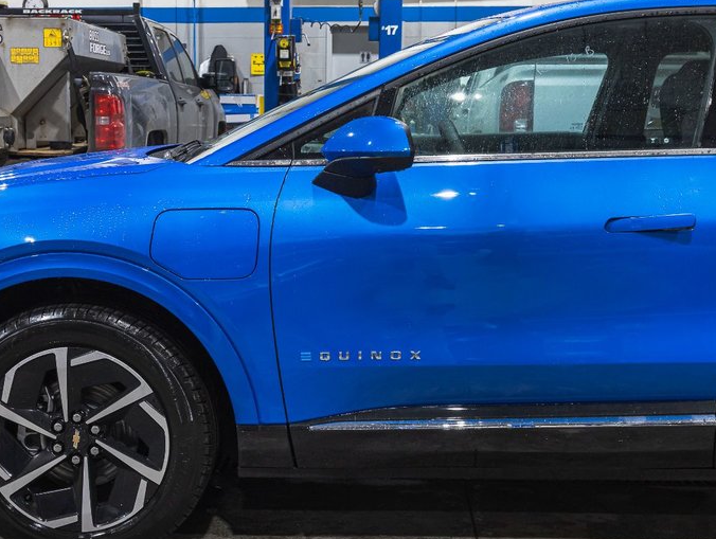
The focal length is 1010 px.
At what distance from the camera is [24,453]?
2794mm

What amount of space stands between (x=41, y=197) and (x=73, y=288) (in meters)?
0.27

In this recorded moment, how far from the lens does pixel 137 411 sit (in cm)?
272

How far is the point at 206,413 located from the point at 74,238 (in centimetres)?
59

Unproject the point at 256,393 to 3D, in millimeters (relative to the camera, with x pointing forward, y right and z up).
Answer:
(2701, -271, -332)

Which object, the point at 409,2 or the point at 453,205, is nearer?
the point at 453,205

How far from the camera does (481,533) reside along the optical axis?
122 inches

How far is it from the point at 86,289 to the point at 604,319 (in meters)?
1.41

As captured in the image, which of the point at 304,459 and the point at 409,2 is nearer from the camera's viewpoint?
the point at 304,459

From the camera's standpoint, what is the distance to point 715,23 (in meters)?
2.80

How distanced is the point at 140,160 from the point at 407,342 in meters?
1.04

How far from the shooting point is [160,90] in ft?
26.1

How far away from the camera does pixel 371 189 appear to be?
2.67 meters

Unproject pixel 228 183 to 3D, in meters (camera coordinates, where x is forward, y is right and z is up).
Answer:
(2.71, -0.35, 0.23)

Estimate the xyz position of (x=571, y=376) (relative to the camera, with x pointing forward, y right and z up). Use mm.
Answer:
(2688, 558, -280)

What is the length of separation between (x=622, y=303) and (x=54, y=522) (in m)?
1.65

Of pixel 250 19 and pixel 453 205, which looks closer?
pixel 453 205

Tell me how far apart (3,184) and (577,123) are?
163cm

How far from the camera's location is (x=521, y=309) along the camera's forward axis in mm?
2653

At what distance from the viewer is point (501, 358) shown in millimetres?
2676

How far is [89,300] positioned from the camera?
111 inches
